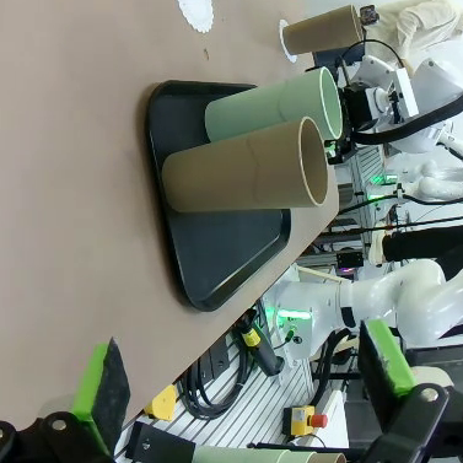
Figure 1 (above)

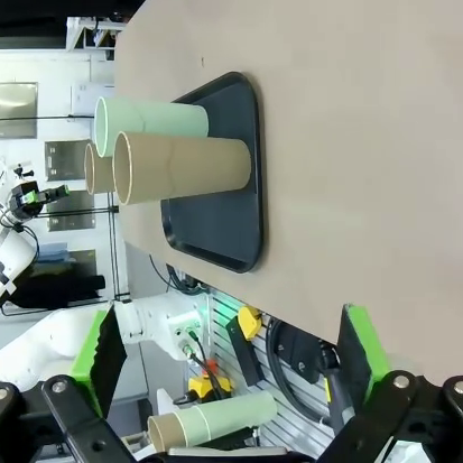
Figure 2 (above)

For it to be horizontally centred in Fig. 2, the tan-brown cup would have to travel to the right.
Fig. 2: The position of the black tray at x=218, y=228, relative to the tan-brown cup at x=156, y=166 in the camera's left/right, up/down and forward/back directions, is 64 millimeters right, 76 millimeters down and 158 millimeters forward.
